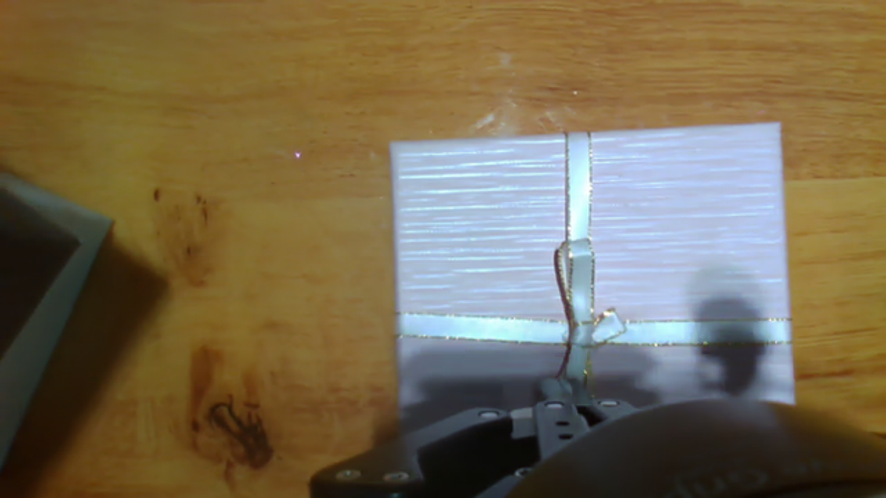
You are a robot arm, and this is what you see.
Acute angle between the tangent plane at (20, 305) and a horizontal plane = 87°
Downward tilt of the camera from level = 86°
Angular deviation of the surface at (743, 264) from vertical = 89°
